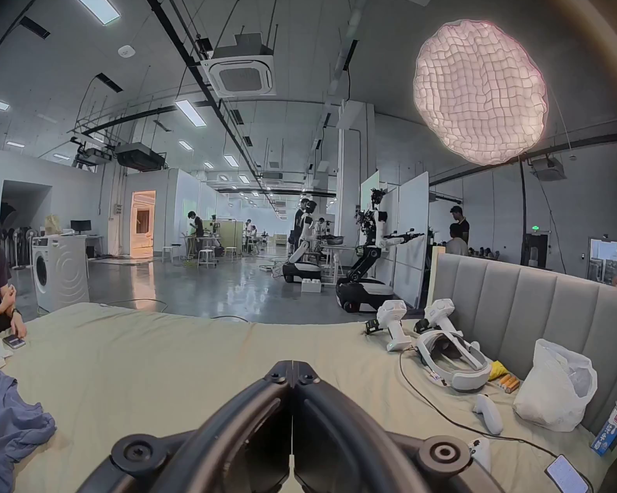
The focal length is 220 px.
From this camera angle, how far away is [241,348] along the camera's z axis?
2.222 ft

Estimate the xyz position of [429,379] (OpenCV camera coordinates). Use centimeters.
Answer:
(36.9, 38.6, 51.6)

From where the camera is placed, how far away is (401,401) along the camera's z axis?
437mm

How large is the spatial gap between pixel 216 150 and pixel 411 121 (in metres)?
6.411

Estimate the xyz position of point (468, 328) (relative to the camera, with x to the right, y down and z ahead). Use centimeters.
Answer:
(65.9, 31.3, 70.7)

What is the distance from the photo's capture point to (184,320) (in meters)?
0.839

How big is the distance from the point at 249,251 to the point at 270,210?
4.974ft

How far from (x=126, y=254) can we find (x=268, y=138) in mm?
6194

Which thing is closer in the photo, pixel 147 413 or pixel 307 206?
pixel 147 413

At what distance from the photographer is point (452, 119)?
0.981 meters

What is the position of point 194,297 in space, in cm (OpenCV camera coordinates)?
(-160.5, 70.4, 277.3)

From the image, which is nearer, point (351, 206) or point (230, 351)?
point (230, 351)

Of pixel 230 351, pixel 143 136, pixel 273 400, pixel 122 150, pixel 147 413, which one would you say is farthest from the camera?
pixel 143 136

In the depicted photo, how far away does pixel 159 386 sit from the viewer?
0.395 meters

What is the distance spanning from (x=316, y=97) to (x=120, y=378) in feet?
22.243

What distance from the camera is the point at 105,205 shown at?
16.115 feet

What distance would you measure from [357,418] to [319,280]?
3.587 metres

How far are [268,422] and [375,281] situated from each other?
2939 mm

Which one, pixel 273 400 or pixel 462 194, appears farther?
pixel 462 194

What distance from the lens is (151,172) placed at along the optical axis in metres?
5.886

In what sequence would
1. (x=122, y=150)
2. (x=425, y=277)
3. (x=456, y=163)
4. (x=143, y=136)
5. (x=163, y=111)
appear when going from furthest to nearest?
(x=456, y=163) → (x=143, y=136) → (x=122, y=150) → (x=163, y=111) → (x=425, y=277)

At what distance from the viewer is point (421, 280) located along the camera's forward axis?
97.89 inches

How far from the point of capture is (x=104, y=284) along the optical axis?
276.1 centimetres
